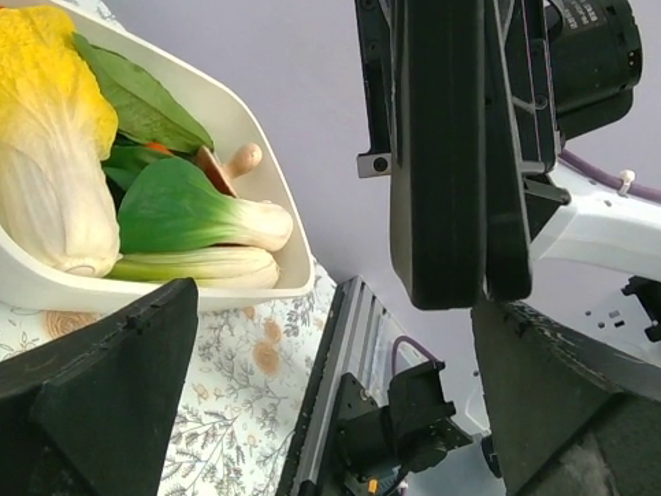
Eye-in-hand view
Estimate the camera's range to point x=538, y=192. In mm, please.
316 millimeters.

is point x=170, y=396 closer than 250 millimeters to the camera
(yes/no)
Yes.

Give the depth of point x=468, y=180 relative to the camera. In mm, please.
84 millimeters.

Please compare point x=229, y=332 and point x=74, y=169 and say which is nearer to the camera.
Point x=74, y=169.

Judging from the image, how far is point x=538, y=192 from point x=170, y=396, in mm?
258 millimeters.

